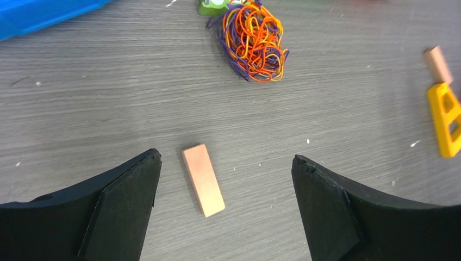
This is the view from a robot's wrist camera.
In the real world, how long is the wooden block near 195,156? Around 0.075 m long.
I'm curious how wide the wooden block near 195,156 is. Something like 0.025 m.
What depth would a depth sensor at the camera report for the blue bin? About 0.178 m from the camera.
